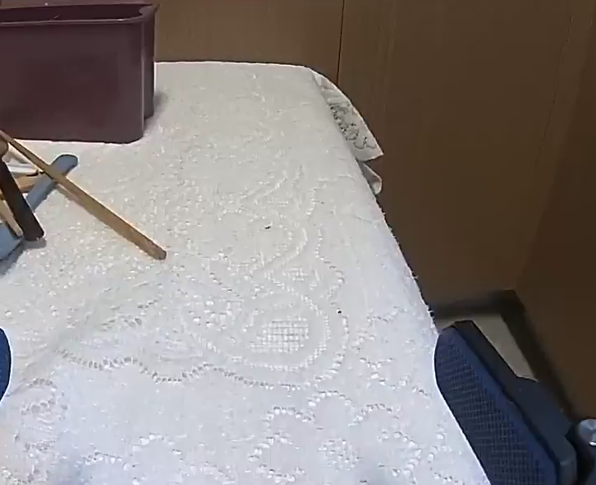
Q1. the depth at point (458,111)? Give it in inches.
A1. 27.3

Q2. Give me the depth of point (234,372). Give it in inches.
A2. 8.7

Q3. At what distance from the camera does point (458,276) appear? Give it in inches.
A3. 35.2

Q4. Tell me how far into the scene point (226,412) sits, measured from the camera. Give it in inches.
A4. 8.0

Q5. Range to point (573,406)? Give it in inches.
A5. 29.8

Q6. Estimate depth: point (117,6). Give it in inches.
A6. 15.5

